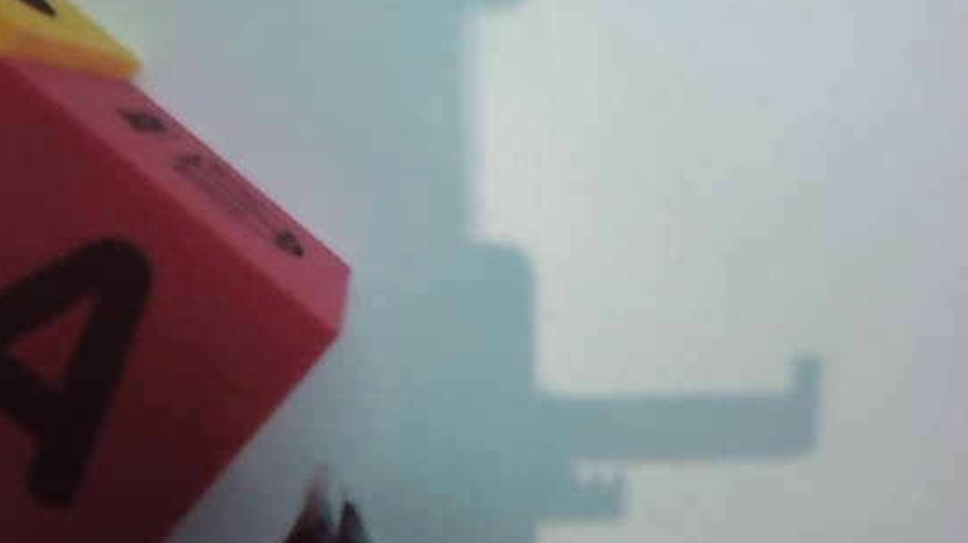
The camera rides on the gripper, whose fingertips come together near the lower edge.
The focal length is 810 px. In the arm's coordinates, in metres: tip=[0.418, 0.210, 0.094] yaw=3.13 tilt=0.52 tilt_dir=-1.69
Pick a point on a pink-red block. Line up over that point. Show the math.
Pink-red block: pixel (80, 352)
Where the gripper would land: (348, 400)
Error right in the picture ≈ -0.030 m
Error up in the picture ≈ 0.020 m
Picture right, in the arm's axes = (cos(yaw), sin(yaw)) = (cos(3.13), sin(3.13)) = (-1.000, 0.012)
Picture up, in the arm's axes = (-sin(yaw), cos(yaw)) = (-0.012, -1.000)
Move = error right · picture right + error up · picture up = -0.030 · (-1.000, 0.012) + 0.020 · (-0.012, -1.000) = (0.030, -0.020) m
New position = tip + move = (0.418, 0.210) + (0.030, -0.020) = (0.448, 0.190) m
Distance to move = √(0.030² + (-0.020)²) = 0.036 m
Lined up before the move (within 0.02 m)? 0.036 ≥ 0.02, so no
